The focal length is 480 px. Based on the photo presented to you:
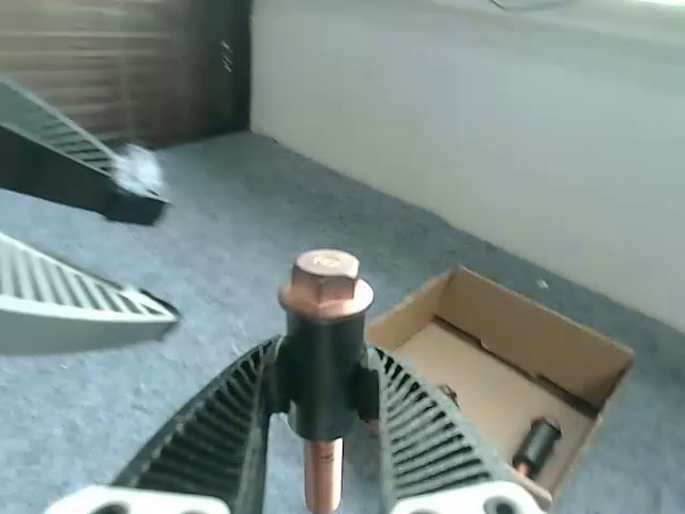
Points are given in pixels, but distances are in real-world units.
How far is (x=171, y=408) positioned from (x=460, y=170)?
1.300 feet

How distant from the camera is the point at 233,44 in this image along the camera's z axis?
0.76 m

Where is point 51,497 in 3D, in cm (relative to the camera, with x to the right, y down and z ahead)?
(-17.0, 13.5, 27.0)

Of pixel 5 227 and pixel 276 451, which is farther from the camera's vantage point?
pixel 5 227

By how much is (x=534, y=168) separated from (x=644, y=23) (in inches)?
6.35

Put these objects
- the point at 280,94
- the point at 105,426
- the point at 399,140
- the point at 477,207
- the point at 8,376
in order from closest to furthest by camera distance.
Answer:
the point at 105,426 → the point at 8,376 → the point at 477,207 → the point at 399,140 → the point at 280,94

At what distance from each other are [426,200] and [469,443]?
1.760 ft

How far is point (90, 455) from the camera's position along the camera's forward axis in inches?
11.56

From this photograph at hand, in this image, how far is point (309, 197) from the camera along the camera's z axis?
61.9 cm

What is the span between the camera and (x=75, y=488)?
0.28 metres

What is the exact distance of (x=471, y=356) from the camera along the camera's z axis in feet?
1.29

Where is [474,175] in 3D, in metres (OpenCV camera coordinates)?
(0.136, -0.094, 0.550)

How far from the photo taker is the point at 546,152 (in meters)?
0.49

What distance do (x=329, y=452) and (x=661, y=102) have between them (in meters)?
0.42

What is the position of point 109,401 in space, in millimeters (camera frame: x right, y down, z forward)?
(-166, 97, 328)

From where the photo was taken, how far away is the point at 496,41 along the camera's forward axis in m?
0.48

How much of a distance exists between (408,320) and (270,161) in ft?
1.35

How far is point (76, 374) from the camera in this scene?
1.130 feet

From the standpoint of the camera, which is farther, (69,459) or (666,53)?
(666,53)

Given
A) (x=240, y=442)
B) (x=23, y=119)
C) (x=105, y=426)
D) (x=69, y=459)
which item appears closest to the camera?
(x=240, y=442)

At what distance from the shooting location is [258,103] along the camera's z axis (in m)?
0.78

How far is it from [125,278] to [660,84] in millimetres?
491

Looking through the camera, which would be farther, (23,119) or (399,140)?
(399,140)
